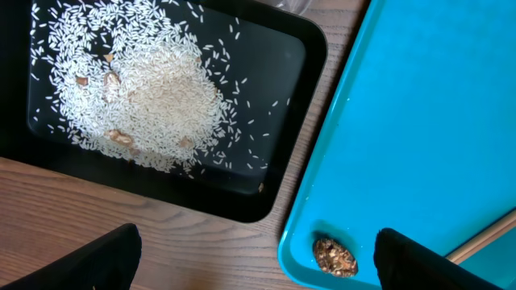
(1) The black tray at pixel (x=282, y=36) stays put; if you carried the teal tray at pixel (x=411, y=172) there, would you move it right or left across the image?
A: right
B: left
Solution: B
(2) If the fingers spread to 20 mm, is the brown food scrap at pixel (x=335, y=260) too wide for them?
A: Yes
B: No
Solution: A
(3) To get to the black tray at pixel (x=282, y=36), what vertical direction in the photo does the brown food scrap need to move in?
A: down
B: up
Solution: B
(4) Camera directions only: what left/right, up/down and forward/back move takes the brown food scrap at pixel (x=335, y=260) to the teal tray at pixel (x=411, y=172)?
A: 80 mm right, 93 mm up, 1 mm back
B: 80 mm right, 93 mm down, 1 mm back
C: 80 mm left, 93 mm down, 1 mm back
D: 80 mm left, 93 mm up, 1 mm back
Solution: A
